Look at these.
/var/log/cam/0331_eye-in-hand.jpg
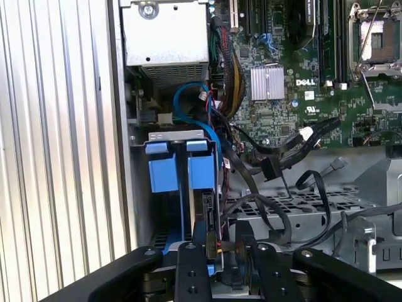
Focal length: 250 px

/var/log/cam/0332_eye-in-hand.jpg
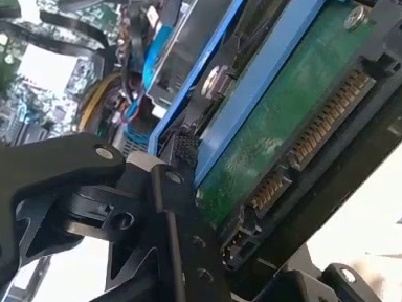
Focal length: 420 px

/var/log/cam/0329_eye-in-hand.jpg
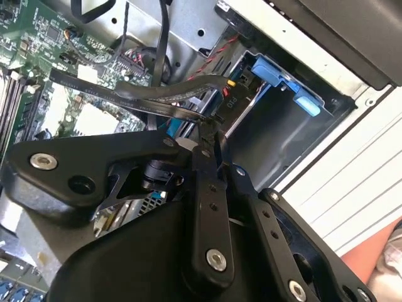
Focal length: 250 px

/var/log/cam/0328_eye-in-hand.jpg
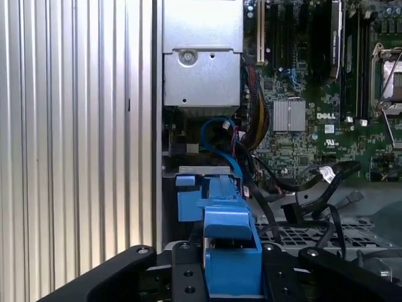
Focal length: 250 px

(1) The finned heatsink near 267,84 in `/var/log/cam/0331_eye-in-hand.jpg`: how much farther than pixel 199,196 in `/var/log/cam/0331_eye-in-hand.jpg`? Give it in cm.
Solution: by 12 cm
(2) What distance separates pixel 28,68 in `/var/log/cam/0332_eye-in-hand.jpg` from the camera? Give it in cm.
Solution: Close to 40 cm.
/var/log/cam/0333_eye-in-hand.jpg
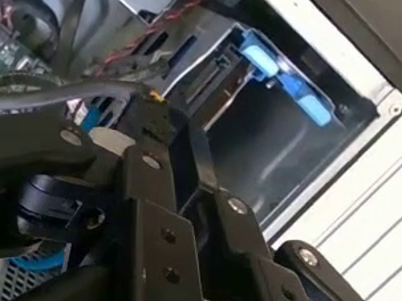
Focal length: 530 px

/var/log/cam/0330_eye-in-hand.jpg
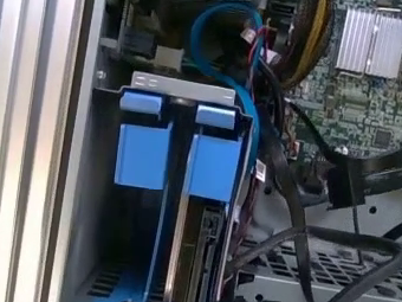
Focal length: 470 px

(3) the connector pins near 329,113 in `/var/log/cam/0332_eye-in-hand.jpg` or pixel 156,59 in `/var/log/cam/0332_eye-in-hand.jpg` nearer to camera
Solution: It's the connector pins near 329,113 in `/var/log/cam/0332_eye-in-hand.jpg`.
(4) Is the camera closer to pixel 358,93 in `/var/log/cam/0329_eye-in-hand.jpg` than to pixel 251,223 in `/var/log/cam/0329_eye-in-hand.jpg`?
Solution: No.
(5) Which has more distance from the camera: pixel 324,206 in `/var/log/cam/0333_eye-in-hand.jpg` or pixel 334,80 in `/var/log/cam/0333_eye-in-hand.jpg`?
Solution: The more distant is pixel 324,206 in `/var/log/cam/0333_eye-in-hand.jpg`.
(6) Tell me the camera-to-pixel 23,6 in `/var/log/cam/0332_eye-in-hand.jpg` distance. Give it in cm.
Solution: I'd estimate 28 cm.
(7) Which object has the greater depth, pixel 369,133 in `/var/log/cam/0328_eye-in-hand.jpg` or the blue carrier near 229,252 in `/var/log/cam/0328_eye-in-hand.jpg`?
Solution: I think pixel 369,133 in `/var/log/cam/0328_eye-in-hand.jpg`.
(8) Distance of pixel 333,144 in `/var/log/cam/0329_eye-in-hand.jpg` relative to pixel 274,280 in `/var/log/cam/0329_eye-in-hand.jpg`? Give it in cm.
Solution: Around 11 cm, point to point.
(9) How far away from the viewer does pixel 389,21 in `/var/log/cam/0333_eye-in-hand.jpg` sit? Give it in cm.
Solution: Maybe 20 cm.
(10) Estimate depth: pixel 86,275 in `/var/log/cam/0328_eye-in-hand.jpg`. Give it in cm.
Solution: About 9 cm from the camera.
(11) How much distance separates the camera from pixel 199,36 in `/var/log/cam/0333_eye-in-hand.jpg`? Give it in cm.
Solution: The depth is 23 cm.
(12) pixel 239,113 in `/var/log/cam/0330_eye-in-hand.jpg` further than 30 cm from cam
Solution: No.
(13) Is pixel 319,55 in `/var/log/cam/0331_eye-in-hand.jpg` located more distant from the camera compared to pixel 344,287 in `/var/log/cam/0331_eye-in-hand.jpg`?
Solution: Yes.
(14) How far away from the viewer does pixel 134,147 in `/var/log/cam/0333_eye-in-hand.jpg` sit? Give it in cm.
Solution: 12 cm from the camera.
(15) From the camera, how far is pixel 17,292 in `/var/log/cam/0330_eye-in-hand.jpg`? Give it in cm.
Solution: Roughly 36 cm from the viewpoint.
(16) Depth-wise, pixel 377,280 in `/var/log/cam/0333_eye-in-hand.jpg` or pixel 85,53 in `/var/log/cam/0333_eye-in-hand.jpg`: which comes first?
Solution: It's pixel 85,53 in `/var/log/cam/0333_eye-in-hand.jpg`.
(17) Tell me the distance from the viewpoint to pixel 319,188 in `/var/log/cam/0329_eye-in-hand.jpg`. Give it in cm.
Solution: Approximately 36 cm.
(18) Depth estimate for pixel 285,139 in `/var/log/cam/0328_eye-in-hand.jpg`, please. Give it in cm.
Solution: Roughly 35 cm from the viewpoint.
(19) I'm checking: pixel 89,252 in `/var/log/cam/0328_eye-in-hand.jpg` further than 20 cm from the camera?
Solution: Yes.
